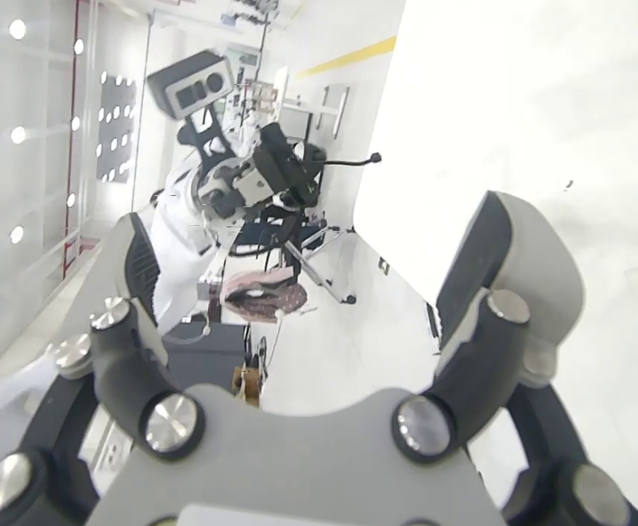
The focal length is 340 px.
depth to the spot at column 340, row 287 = 2.5 meters
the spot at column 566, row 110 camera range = 0.3 meters
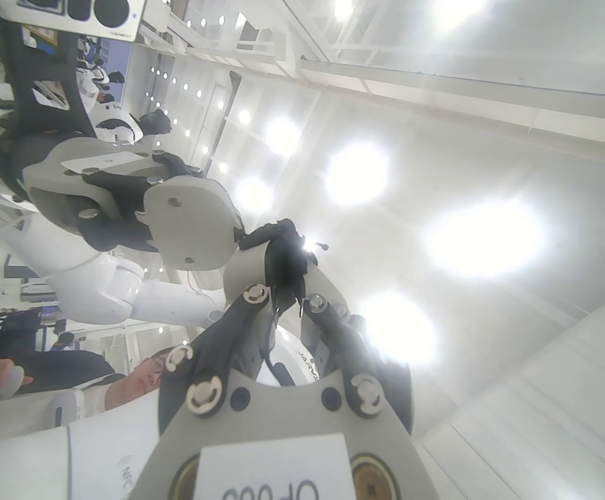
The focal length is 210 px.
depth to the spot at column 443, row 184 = 4.2 meters
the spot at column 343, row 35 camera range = 4.9 meters
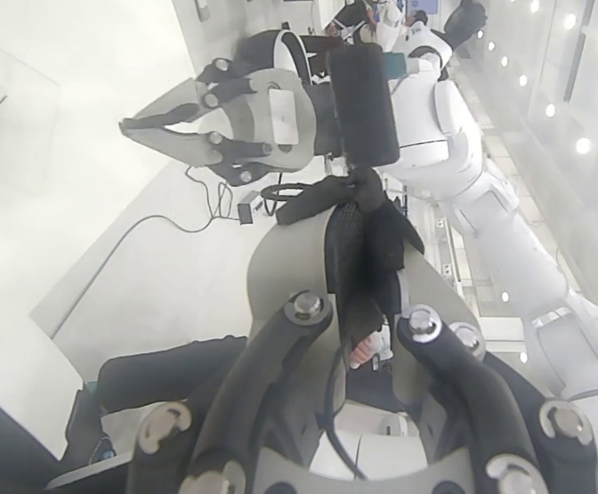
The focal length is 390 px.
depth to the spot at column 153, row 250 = 1.7 meters
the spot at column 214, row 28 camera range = 2.1 meters
